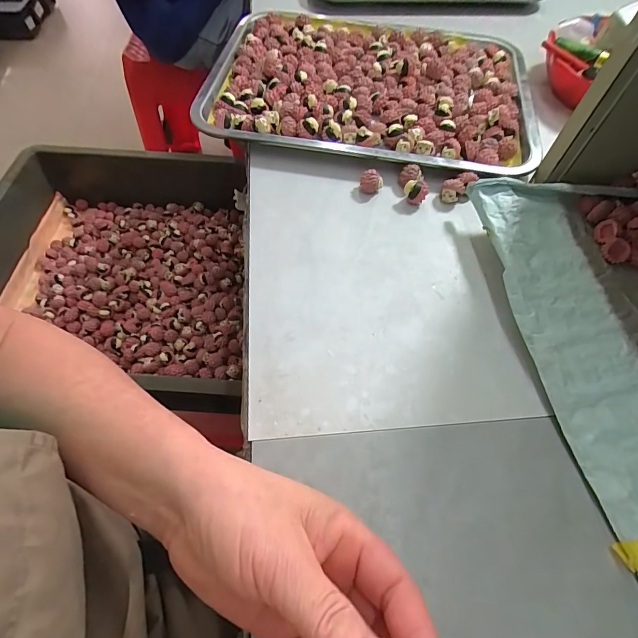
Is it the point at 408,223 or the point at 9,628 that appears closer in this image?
the point at 9,628

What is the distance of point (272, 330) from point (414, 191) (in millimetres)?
185

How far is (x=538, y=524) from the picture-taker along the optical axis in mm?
228

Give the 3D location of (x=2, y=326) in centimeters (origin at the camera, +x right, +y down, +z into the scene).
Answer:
(-21.8, 0.5, 26.4)

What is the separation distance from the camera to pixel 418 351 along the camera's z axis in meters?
0.282

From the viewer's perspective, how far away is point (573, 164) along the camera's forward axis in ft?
1.082

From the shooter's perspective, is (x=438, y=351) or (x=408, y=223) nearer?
(x=438, y=351)

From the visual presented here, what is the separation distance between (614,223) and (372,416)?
10.14 inches

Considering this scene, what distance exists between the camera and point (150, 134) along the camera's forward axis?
46.25 inches

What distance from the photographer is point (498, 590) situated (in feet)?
0.696

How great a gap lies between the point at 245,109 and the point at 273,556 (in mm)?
402

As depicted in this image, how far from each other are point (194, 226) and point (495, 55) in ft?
1.685

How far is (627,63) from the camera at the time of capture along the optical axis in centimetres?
26.1

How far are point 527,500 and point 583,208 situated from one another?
25.1 cm

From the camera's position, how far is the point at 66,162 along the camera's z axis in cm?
69.3

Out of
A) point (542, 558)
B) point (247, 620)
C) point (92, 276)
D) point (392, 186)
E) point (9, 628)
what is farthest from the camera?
point (92, 276)

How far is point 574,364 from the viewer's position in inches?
10.37

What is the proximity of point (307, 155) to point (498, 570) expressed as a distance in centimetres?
36.3

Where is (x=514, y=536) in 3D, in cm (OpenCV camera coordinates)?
(11.5, 12.8, 22.5)

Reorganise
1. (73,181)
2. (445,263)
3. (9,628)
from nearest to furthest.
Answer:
(9,628) < (445,263) < (73,181)

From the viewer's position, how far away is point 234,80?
41.6cm

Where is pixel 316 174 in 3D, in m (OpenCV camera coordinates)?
(-0.003, -0.144, 0.376)

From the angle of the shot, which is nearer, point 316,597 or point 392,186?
point 316,597
